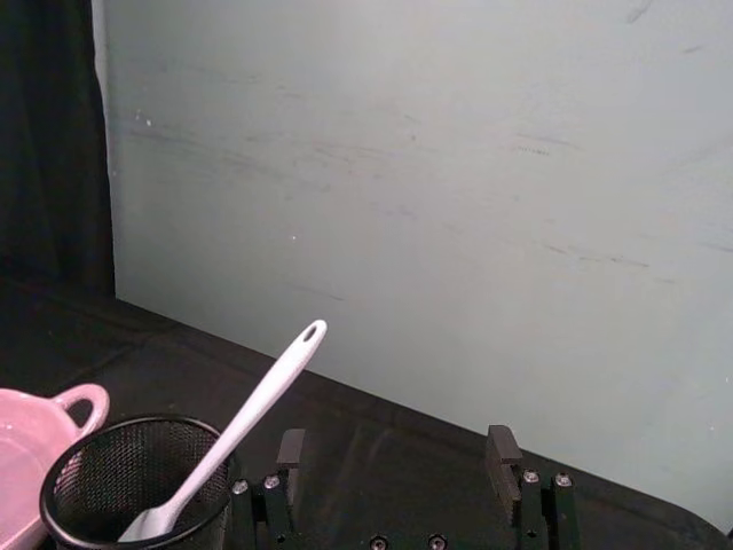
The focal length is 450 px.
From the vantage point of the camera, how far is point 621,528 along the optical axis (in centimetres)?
38.1

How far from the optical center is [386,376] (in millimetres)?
854

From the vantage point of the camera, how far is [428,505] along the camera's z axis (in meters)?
0.38

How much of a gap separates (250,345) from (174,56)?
21.91 inches

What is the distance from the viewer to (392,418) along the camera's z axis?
0.46 metres

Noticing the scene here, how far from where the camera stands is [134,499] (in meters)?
0.27

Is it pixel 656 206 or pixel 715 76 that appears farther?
pixel 656 206

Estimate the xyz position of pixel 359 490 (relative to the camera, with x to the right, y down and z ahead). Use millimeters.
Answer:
(-6, 181, 379)

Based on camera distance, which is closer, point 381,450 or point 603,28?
point 381,450

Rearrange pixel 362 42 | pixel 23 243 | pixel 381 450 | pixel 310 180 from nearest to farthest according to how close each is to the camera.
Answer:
pixel 381 450, pixel 362 42, pixel 310 180, pixel 23 243

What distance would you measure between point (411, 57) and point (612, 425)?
66.3 centimetres

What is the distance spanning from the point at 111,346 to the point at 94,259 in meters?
0.54

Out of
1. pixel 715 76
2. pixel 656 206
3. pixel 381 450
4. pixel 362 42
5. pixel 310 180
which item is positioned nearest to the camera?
pixel 381 450

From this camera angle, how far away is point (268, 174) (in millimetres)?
789

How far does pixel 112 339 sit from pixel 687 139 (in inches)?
28.89

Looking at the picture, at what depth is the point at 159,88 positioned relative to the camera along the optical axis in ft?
2.63

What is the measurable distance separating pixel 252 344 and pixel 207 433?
2.260 ft

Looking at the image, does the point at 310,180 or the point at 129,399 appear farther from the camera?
the point at 310,180

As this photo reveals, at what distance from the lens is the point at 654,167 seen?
1.946 ft

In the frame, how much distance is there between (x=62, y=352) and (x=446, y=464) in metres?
0.40

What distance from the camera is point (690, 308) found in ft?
2.09

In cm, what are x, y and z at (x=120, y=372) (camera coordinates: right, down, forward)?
(-24.8, 9.8, 45.4)

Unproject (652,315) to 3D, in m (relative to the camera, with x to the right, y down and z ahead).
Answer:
(0.421, 0.058, 0.659)
